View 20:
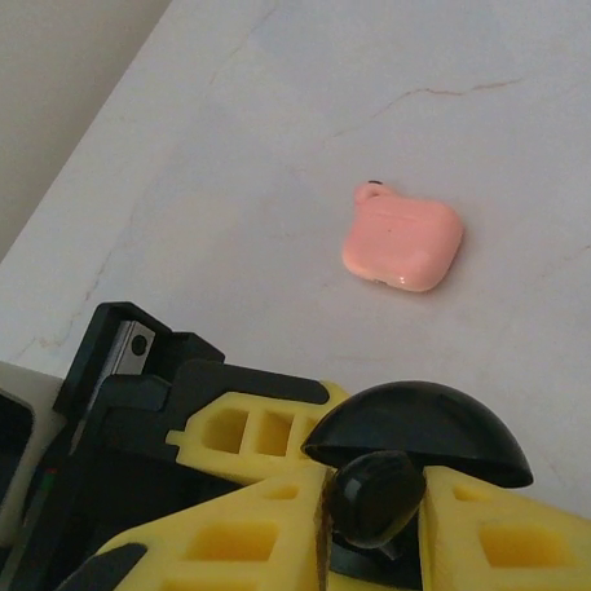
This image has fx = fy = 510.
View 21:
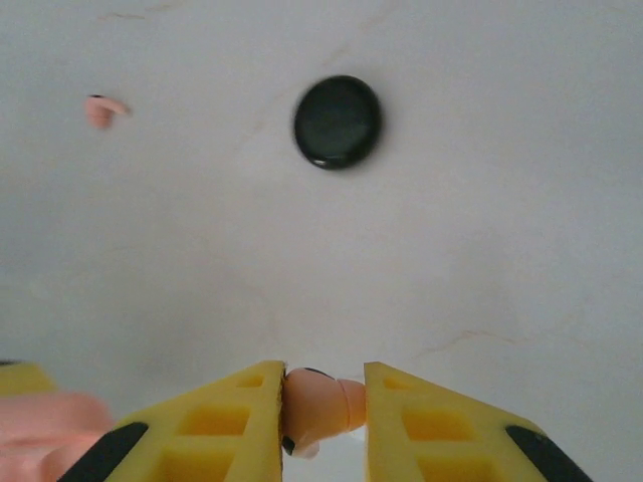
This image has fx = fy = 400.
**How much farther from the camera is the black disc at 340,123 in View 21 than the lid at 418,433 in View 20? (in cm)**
10.7 cm

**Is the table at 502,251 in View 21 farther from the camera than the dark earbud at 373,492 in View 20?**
Yep

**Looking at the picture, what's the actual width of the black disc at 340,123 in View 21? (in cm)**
About 4.7 cm

